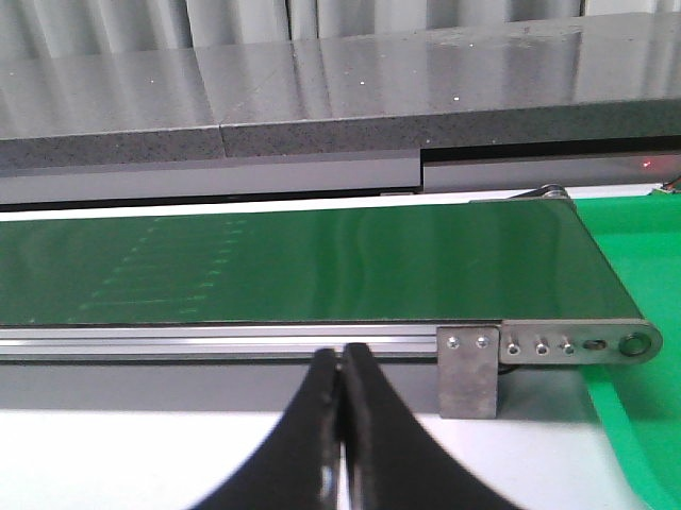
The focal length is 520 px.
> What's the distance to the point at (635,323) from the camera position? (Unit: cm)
About 26.9 centimetres from the camera.
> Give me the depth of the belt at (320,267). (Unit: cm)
It's 34.8 centimetres away.
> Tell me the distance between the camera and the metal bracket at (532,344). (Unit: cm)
It's about 27.8 centimetres away.
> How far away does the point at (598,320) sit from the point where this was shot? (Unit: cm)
Roughly 27.3 centimetres from the viewpoint.
